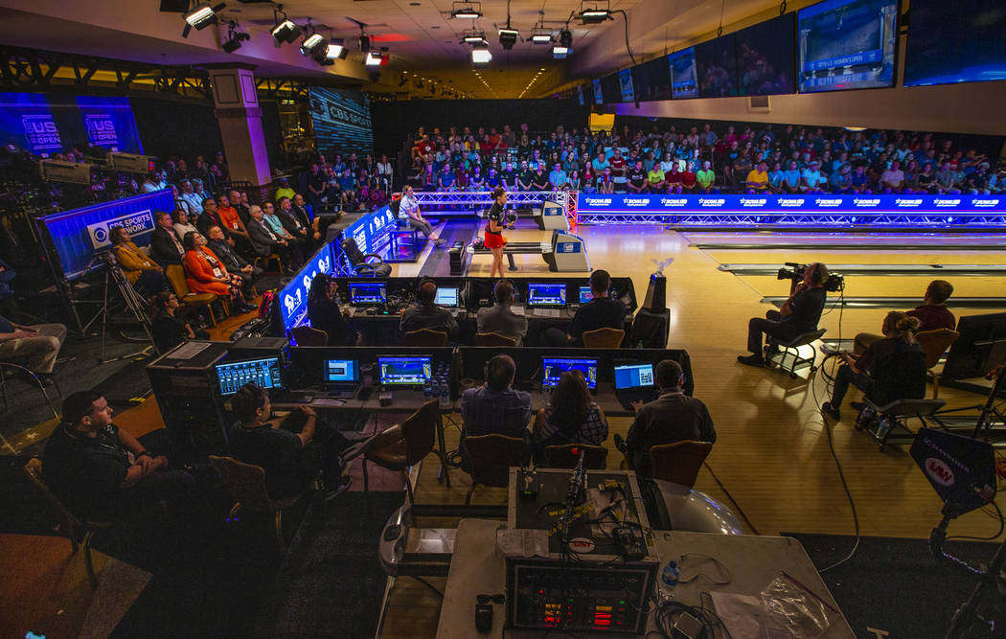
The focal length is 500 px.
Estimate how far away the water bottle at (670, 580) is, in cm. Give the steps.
Edge pixels: (672, 560), (665, 601)
Real size ≈ 18.5 cm
Apparent size = √((672 - 665)² + (601 - 560)²) = 42 px
Distance from the camera = focal length × real size / apparent size = 500 × 18.5 / 42 = 220.2 cm
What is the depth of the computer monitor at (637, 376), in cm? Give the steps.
Edge pixels: (614, 377), (654, 374)
Real size ≈ 37.0 cm
Apparent size = √((654 - 614)² + (377 - 374)²) = 40 px
Distance from the camera = focal length × real size / apparent size = 500 × 37.0 / 40 = 462.5 cm
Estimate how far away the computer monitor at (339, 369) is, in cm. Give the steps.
Edge pixels: (323, 370), (359, 370)
Real size ≈ 34.6 cm
Apparent size = 359 - 323 = 36 px
Distance from the camera = focal length × real size / apparent size = 500 × 34.6 / 36 = 480.6 cm
